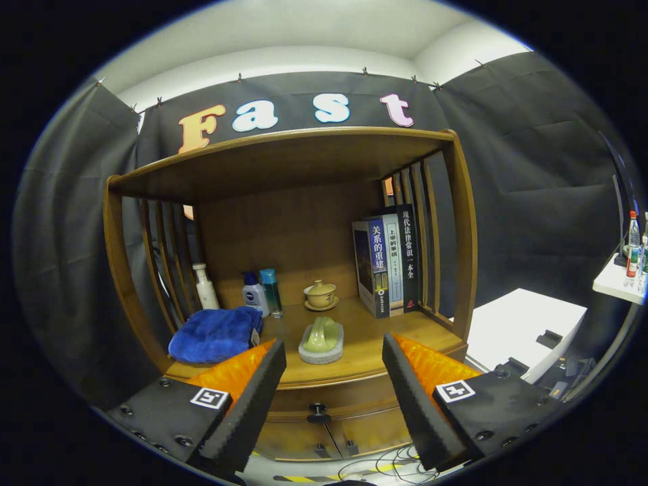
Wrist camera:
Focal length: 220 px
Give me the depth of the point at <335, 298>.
Roughly 23.7 inches.
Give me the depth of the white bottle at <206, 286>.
Roughly 20.1 inches.
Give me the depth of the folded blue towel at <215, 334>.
Roughly 14.2 inches.
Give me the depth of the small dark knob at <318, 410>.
Roughly 10.2 inches.
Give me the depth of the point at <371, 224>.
Roughly 17.9 inches.
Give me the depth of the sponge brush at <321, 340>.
Roughly 13.6 inches.
